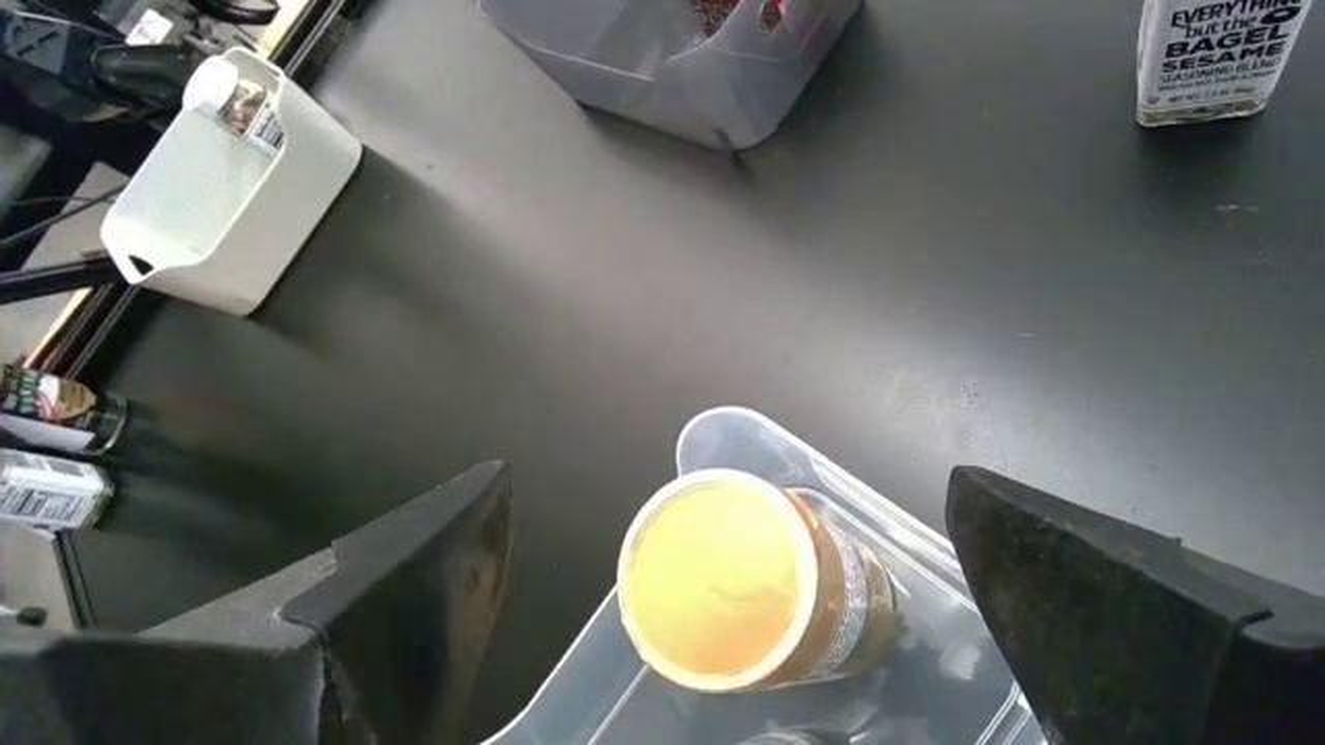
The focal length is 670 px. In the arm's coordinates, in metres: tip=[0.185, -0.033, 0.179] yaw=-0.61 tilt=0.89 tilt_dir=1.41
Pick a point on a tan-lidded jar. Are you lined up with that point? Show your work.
Tan-lidded jar: pixel (752, 588)
Going straight down, the gripper lands at: (921, 600)
Offset right in the image ≈ -0.022 m
Offset up in the image ≈ -0.007 m
Image right, in the arm's axes = (cos(yaw), sin(yaw)) = (cos(-0.61), sin(-0.61)) = (0.820, -0.573)
Image up, in the arm's axes = (-sin(yaw), cos(yaw)) = (0.573, 0.820)
Move = offset right · image right + offset up · image up = -0.022 · (0.820, -0.573) + (-0.007) · (0.573, 0.820) = (-0.022, 0.007) m
Goal = tip + move = (0.185, -0.033) + (-0.022, 0.007) = (0.163, -0.026) m
Length of the move = √((-0.022)² + 0.007²) = 0.023 m
Lined up (within 0.02 m)? 0.023 ≥ 0.02, so no
